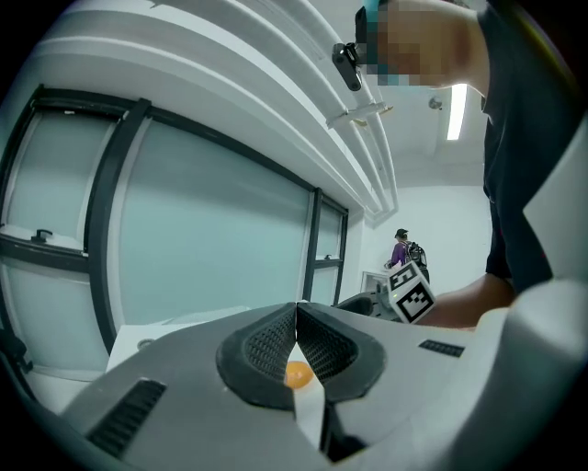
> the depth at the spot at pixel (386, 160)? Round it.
Around 116 cm
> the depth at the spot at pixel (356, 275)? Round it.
Around 210 cm
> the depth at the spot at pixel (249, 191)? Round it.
Around 104 cm
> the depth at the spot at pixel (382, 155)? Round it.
Around 110 cm
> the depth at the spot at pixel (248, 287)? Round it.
Around 106 cm
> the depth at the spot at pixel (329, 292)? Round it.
Around 214 cm
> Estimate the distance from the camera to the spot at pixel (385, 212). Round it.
Around 282 cm
